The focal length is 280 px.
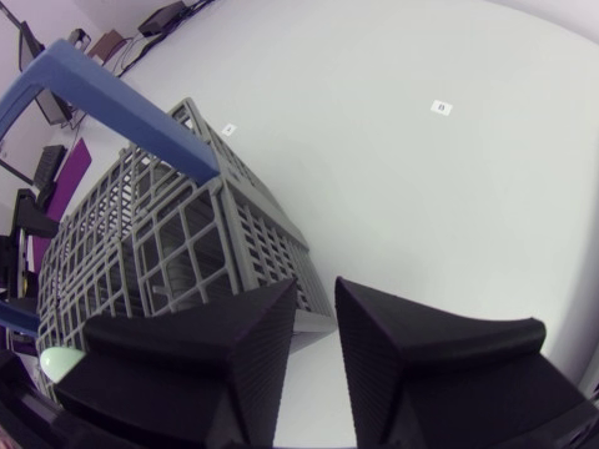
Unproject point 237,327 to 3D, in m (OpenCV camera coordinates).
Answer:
(-0.012, 0.020, 0.052)

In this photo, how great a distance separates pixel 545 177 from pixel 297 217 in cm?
21.3

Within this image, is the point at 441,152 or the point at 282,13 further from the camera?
the point at 282,13

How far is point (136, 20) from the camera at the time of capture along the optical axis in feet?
3.471

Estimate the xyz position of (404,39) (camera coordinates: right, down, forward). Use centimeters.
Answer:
(12.4, -22.2, 27.0)

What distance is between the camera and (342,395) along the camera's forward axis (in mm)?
170

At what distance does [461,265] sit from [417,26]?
0.298 metres

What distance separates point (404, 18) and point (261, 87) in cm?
21.9

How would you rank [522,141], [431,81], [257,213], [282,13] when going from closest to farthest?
[257,213] < [522,141] < [431,81] < [282,13]

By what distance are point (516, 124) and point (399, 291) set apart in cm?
18.0

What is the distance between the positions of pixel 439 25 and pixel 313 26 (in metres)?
0.185

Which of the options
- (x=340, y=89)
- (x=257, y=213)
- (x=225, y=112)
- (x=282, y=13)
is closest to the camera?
(x=257, y=213)

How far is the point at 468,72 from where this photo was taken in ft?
0.724

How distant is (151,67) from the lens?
1.855 feet

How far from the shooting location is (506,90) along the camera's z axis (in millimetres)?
197

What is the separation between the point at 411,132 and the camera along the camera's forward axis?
223 millimetres

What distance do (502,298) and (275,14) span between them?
21.44 inches

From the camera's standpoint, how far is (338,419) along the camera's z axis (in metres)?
0.164

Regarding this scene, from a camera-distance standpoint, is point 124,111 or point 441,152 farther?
point 441,152

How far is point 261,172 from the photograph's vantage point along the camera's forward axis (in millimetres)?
270

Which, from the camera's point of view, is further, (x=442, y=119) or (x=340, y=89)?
(x=340, y=89)

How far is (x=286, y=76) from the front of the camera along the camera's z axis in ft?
1.041

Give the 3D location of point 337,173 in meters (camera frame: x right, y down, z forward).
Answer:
(0.032, -0.043, 0.237)
